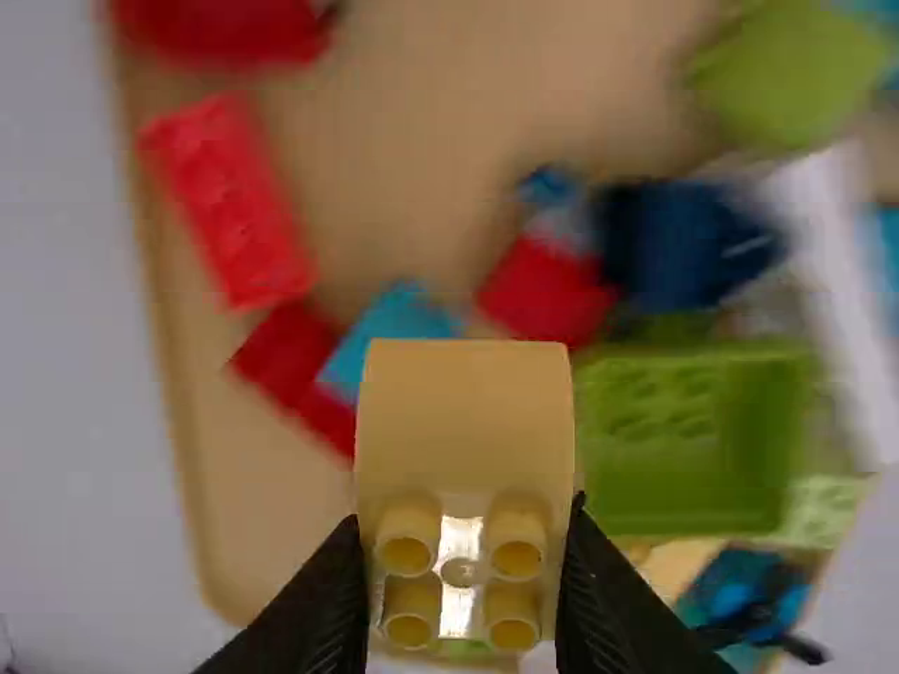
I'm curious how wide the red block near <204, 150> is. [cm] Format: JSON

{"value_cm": 3.1}

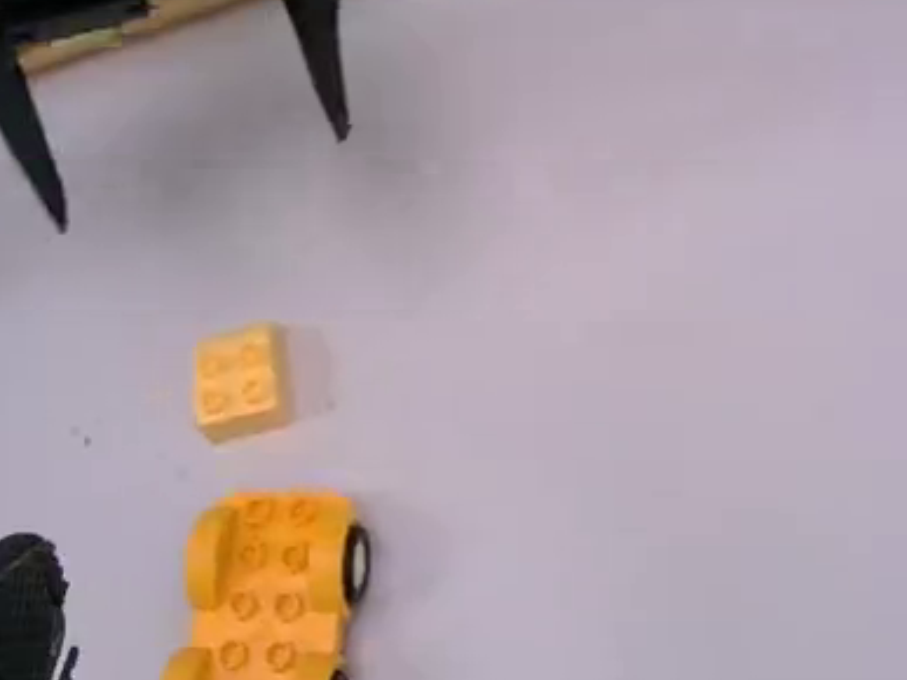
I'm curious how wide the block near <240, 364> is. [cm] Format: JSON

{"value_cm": 3.5}

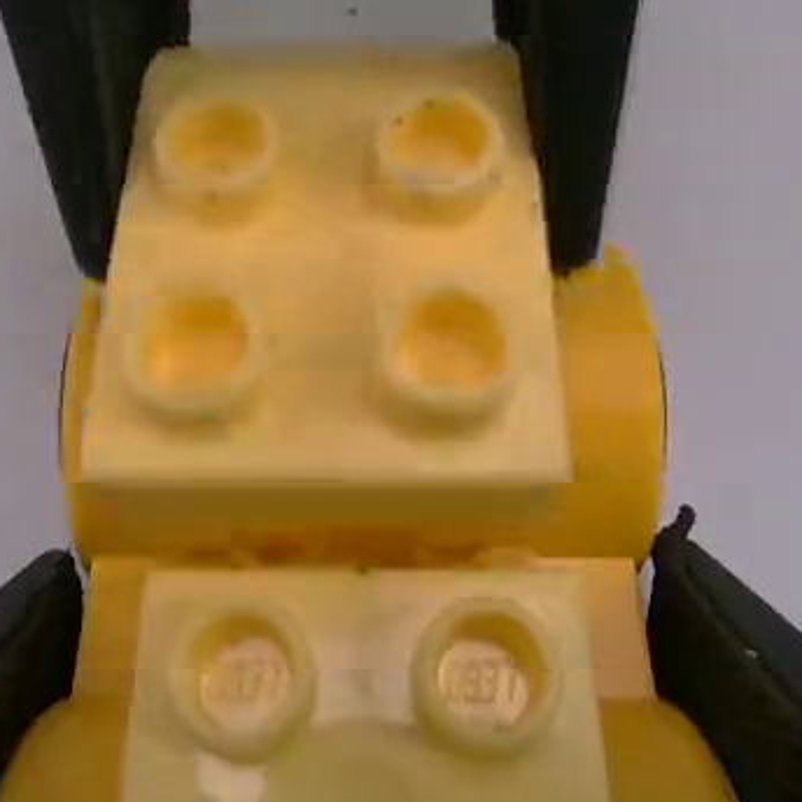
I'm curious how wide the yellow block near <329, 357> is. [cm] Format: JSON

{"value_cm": 3.3}

